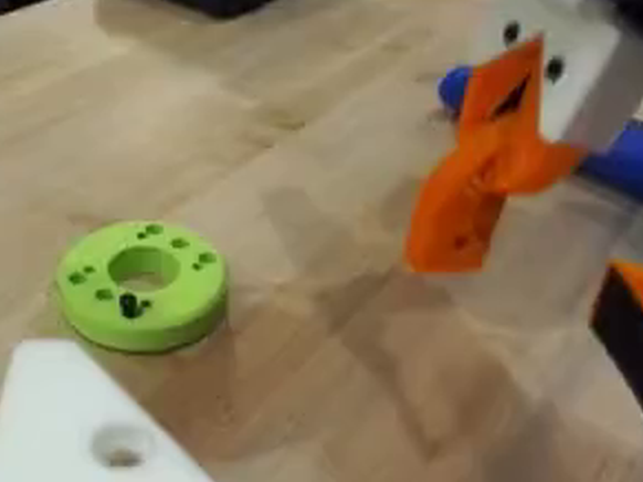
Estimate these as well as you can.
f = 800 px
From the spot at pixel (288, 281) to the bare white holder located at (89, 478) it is 355 millimetres.
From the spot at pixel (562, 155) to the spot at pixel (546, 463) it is 137 millimetres.
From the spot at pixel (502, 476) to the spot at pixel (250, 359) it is 128 millimetres.
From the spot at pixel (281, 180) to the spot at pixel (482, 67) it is 182 millimetres.
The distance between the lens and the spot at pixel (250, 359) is 400 millimetres.
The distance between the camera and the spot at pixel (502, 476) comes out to 365 millimetres.
